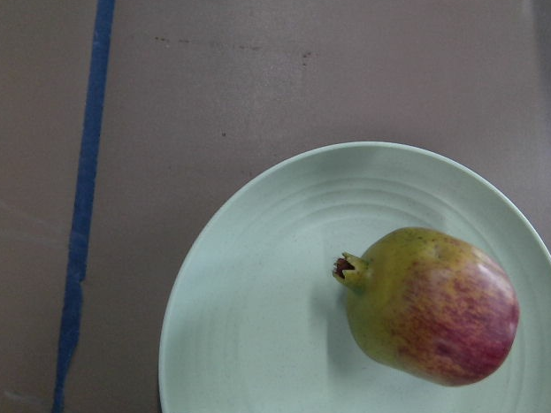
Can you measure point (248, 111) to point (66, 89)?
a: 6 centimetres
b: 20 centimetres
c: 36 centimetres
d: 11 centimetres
d: 11 centimetres
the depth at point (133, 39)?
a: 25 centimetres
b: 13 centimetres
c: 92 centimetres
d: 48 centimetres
a: 25 centimetres
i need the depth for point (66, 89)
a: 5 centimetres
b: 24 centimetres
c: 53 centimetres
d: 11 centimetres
b: 24 centimetres
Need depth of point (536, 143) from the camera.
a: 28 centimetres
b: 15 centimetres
a: 28 centimetres
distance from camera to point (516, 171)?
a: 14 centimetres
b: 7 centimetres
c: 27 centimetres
c: 27 centimetres
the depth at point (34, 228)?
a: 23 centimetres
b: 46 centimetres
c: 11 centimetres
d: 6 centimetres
a: 23 centimetres
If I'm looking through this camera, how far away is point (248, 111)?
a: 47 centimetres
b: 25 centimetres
b: 25 centimetres
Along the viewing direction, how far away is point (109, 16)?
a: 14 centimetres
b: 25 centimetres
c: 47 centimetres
b: 25 centimetres
